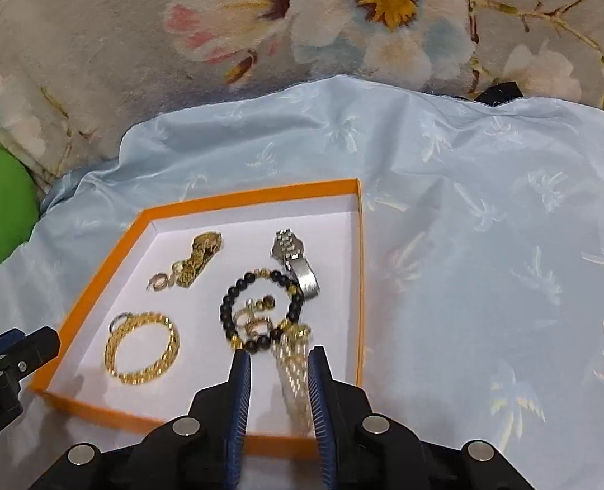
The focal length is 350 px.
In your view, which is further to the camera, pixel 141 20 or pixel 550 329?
pixel 141 20

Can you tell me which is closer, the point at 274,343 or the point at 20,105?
the point at 274,343

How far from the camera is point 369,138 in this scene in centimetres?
32.6

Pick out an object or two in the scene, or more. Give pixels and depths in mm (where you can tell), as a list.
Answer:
- silver watch (295, 262): 228 mm
- black bead bracelet (259, 310)
- gold chain bracelet (142, 346)
- orange tray (83, 304): 223 mm

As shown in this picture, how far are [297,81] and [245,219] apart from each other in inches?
8.39

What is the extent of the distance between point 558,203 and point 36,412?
45.5 cm

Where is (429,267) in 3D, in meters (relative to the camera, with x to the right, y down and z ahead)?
(0.083, 0.013, 0.214)

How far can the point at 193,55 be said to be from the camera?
37.1 centimetres

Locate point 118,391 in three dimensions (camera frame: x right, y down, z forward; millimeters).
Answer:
(-118, 93, 187)

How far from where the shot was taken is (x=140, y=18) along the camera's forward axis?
12.73 inches

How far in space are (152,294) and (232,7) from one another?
323 millimetres

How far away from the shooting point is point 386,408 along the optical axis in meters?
0.154

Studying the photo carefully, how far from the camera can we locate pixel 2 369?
9.6 cm

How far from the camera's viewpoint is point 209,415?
79 millimetres

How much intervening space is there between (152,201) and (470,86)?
0.426 metres

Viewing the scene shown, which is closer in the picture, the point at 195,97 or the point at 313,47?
the point at 313,47

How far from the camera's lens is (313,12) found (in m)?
0.330

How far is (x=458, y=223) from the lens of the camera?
24.1 cm
